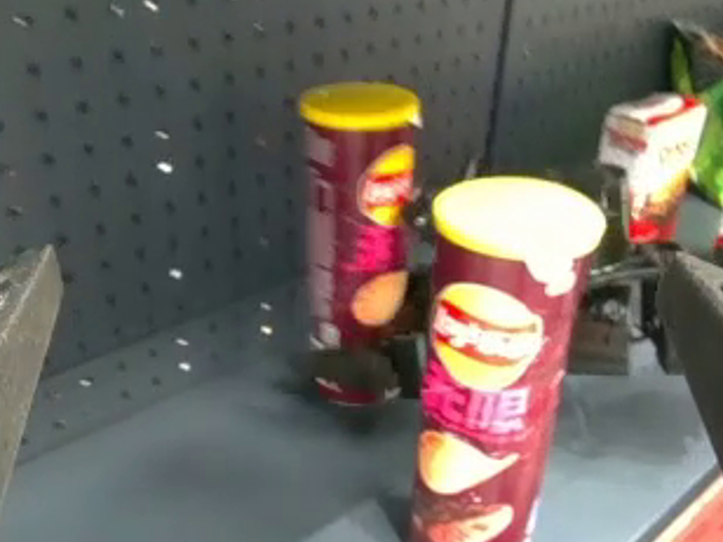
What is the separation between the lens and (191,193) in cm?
53.4

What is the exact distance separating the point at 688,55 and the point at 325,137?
54.8 centimetres

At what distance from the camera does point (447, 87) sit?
69.8 centimetres

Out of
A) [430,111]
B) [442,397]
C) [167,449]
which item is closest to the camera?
[442,397]

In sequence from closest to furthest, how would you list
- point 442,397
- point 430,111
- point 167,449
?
point 442,397
point 167,449
point 430,111

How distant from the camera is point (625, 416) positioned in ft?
1.838

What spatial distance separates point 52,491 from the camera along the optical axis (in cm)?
47.3

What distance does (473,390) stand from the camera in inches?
14.30

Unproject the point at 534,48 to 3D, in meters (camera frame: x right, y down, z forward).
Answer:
(0.164, -0.212, 0.763)

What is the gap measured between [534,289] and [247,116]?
0.287 meters

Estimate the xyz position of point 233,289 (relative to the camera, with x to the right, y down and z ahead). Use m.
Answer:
(-0.099, 0.015, 0.588)

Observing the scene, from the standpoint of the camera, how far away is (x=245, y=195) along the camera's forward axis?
56.9 cm

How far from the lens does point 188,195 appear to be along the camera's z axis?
1.755ft

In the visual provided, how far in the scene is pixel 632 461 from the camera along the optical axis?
1.693ft

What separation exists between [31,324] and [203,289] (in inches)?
18.33

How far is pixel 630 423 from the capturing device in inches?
21.82

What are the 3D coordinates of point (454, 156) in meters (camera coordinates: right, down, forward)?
(0.086, -0.107, 0.736)

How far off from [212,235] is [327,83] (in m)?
0.150

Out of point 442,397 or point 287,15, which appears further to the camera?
point 287,15

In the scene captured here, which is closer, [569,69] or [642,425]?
[642,425]

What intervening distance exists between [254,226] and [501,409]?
0.935ft

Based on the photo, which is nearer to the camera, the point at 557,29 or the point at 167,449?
the point at 167,449

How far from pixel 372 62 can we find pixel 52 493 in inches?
15.85
